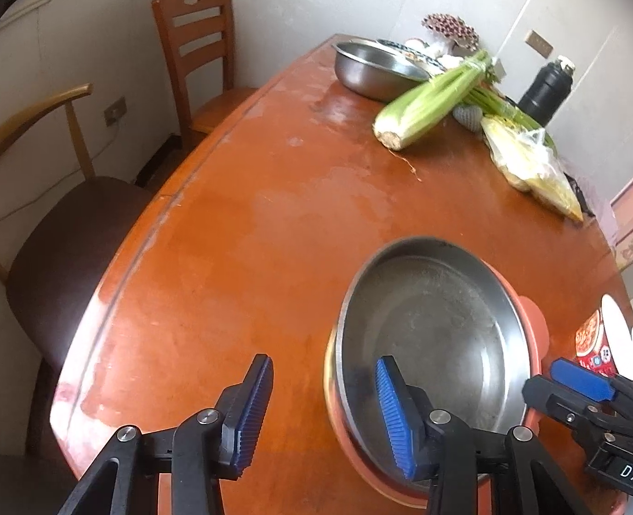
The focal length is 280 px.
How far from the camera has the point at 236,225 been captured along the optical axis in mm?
197

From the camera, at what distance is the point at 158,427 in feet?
0.369

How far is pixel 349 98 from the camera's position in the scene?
1.221 feet

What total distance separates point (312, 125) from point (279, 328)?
9.33 inches

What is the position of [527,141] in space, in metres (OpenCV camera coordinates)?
(0.349, -0.208, 0.352)

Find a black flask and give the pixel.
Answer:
(546, 91)

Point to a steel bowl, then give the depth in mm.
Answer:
(374, 68), 328 mm

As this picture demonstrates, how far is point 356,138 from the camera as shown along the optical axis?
0.989ft

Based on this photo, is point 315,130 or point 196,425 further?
point 315,130

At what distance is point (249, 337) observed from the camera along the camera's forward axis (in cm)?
15.4

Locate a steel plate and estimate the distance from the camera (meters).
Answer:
(443, 333), 0.150 meters

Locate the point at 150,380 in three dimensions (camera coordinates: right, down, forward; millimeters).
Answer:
(-93, 64, 126)

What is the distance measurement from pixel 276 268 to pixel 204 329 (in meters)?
0.061

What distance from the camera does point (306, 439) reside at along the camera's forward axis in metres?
0.127

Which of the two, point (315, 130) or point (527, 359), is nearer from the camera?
point (527, 359)

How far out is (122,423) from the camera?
0.351 ft

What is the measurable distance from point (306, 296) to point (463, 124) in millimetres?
466

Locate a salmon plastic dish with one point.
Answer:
[537, 324]

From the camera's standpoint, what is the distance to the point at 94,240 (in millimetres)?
477

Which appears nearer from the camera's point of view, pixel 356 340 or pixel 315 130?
pixel 356 340

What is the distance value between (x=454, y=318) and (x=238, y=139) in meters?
0.245
